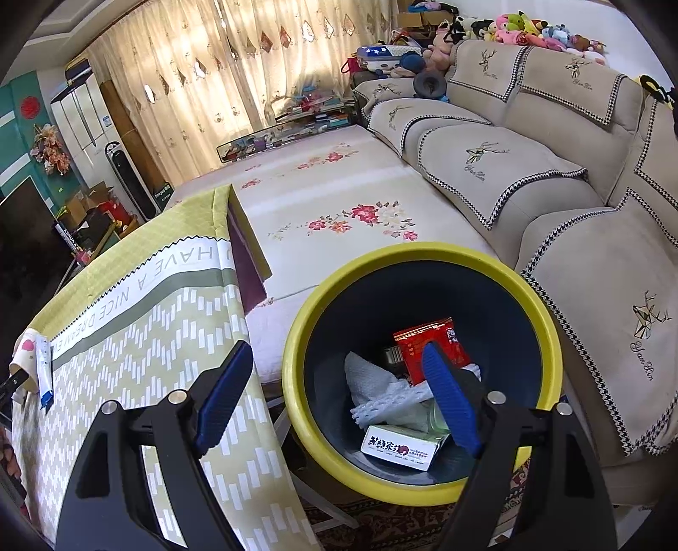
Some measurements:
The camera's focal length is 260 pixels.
How far from the camera would you say the white box at x=403, y=452 is, in millimeters? Digits only.
Answer: 195
How far from the camera would you say the point at x=261, y=89 is, in millimeters? Digits only.
Answer: 1972
How far from the camera would you say the yellow-rimmed bin at x=547, y=322 is, in millimeters? Digits only.
Answer: 163
How far from the camera would you say the red packet at x=412, y=351 is, in millimeters? Digits only.
Answer: 273
How far from the camera would you say the point at x=243, y=179 is, in millimeters? Digits only.
Answer: 1671
How far from the camera would you say the point at x=265, y=266 is, in millimeters? Digits only.
Answer: 533
